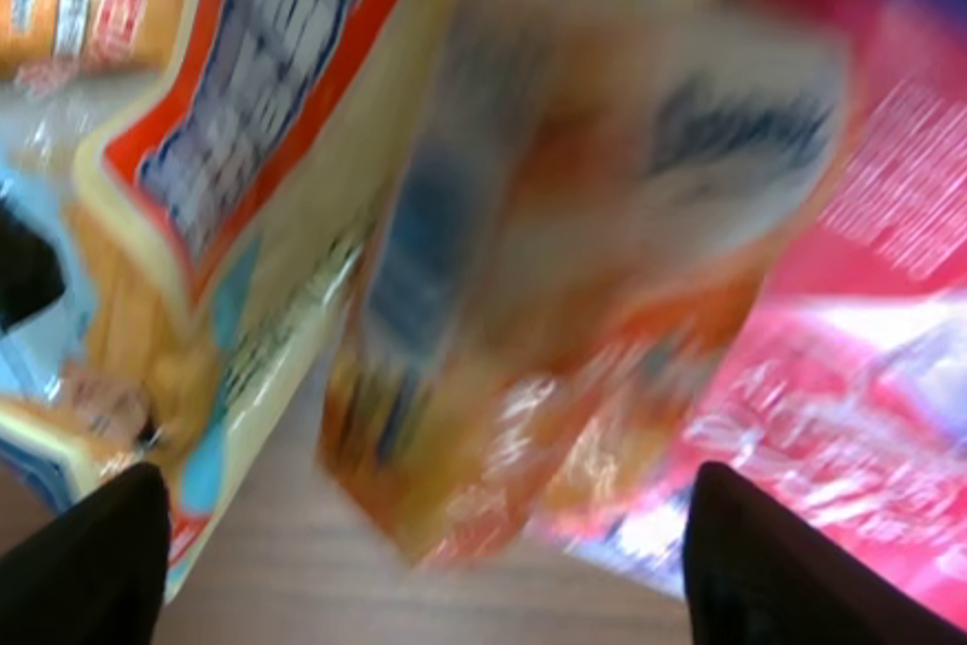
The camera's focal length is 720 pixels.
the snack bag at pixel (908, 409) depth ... 11 cm
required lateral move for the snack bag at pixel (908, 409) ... right
